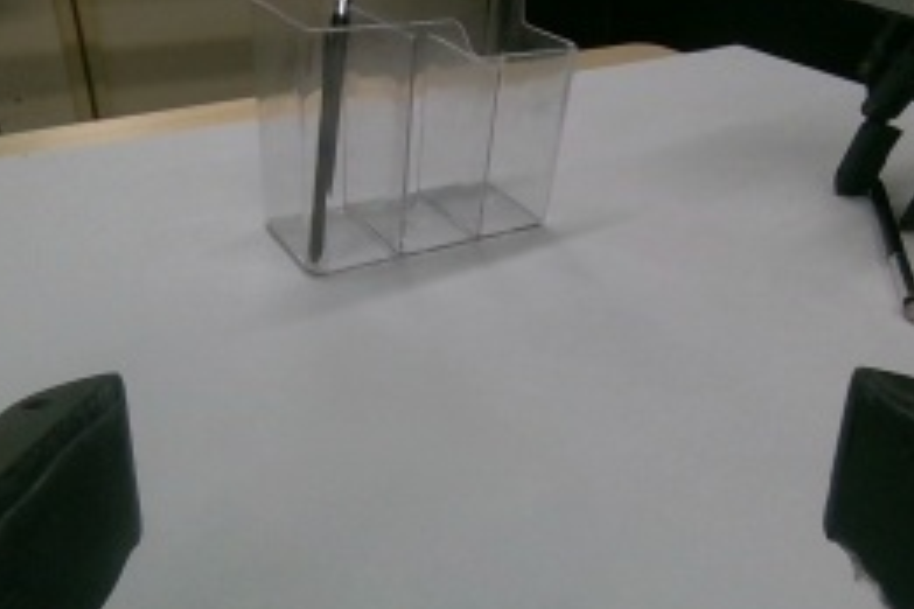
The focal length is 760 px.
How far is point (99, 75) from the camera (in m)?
1.43
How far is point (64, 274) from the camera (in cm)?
31.4
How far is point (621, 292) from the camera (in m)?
0.33
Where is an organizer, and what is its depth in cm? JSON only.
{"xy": [449, 78], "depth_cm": 29.7}
